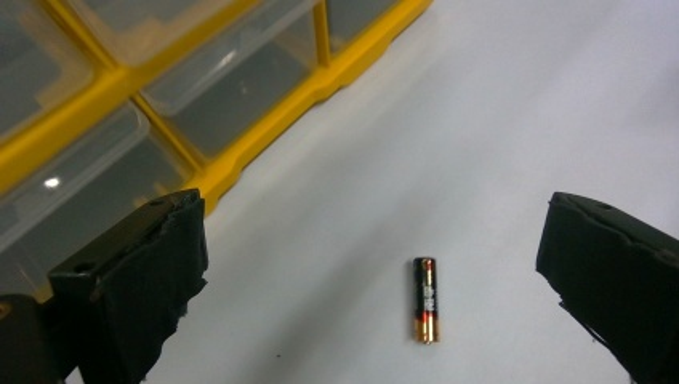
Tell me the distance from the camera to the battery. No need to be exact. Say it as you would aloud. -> Two hundred four millimetres.
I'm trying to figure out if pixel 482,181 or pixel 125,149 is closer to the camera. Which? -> Pixel 125,149.
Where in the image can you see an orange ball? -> Orange ball not found.
